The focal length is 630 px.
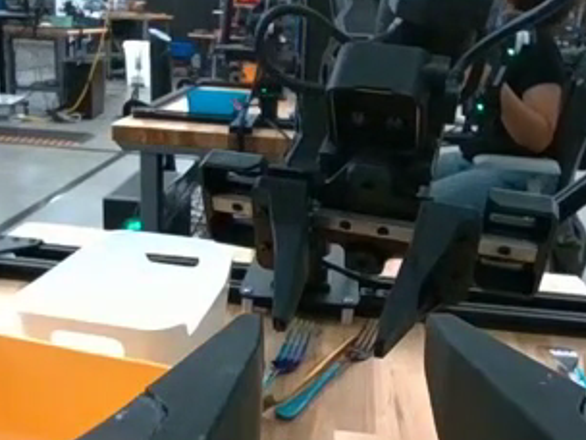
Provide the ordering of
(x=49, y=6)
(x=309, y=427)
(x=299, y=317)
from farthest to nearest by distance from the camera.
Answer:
(x=49, y=6), (x=299, y=317), (x=309, y=427)

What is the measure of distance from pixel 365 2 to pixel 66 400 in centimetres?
35.7

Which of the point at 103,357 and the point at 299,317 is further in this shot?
the point at 299,317

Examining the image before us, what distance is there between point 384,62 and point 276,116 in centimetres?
154.2

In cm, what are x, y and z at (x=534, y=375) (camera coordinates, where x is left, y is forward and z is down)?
(-3.1, 8.0, 2.0)

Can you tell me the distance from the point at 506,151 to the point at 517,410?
180.6 cm

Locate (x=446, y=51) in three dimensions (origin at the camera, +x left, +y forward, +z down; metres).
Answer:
(-0.082, 0.334, -0.090)

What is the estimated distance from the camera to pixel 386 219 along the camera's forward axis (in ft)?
1.048

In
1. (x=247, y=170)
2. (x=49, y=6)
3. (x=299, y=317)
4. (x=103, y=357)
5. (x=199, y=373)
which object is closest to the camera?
(x=199, y=373)

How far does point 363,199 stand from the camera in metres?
0.320

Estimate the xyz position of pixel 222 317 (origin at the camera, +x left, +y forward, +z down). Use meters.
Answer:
(0.069, 0.618, 0.096)

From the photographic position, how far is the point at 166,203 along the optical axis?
6.210 feet

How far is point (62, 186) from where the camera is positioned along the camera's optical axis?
386.4 centimetres

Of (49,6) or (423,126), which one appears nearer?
(423,126)

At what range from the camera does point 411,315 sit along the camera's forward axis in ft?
0.913

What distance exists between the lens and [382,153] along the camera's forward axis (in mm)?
323

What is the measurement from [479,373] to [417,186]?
0.246 meters

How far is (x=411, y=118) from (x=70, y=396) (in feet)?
0.981

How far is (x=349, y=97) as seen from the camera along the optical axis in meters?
0.298

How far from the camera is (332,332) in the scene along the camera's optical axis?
637 mm

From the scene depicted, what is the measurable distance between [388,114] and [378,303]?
1.334ft

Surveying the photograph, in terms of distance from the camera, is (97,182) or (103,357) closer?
(103,357)

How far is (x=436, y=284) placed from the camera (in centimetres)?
29.9
